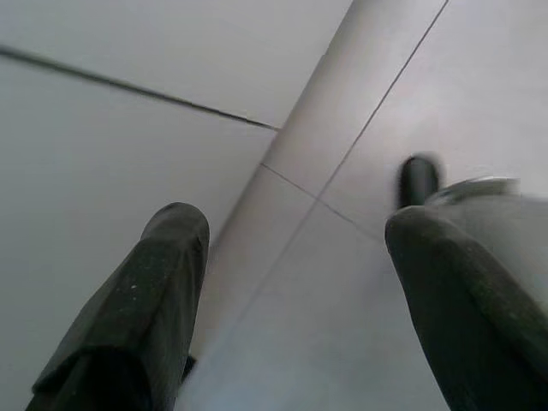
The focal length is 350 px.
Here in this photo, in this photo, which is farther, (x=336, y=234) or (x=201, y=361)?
(x=201, y=361)

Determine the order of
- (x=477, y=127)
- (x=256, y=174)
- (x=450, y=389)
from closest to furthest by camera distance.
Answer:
(x=450, y=389)
(x=477, y=127)
(x=256, y=174)

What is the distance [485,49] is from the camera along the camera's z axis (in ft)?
1.709

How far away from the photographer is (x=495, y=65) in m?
0.520

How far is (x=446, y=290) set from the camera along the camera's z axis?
7.1cm

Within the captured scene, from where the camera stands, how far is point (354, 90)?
584mm

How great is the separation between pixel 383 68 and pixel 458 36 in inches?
4.55

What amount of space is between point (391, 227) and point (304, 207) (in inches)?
21.45

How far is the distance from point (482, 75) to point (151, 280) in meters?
0.609

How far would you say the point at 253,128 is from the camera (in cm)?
46.6

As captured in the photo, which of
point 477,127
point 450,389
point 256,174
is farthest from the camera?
point 256,174

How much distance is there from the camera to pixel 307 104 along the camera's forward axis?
23.95 inches

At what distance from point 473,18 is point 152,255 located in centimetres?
62.2

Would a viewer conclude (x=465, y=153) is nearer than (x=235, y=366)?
Yes

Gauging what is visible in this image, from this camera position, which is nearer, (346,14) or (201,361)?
(346,14)

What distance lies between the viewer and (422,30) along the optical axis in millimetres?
540

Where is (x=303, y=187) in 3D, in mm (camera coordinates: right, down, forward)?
(48, -31, 638)

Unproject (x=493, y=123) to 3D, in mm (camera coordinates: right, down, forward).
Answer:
(333, -124, 533)

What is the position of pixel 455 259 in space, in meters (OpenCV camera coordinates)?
(0.036, 0.011, 0.071)

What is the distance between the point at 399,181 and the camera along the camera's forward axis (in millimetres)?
589

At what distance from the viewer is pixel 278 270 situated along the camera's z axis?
26.72 inches

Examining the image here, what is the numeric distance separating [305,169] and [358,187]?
0.324 ft

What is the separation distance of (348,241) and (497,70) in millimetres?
352
